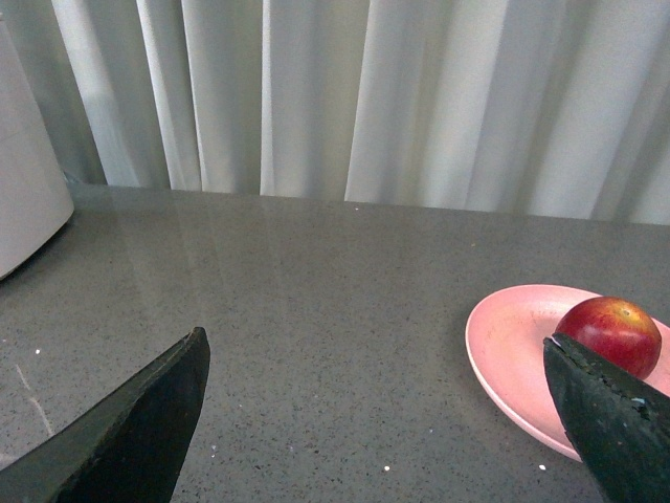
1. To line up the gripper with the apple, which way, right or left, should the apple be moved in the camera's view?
left
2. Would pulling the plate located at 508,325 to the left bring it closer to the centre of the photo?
yes
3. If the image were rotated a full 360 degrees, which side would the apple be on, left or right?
right
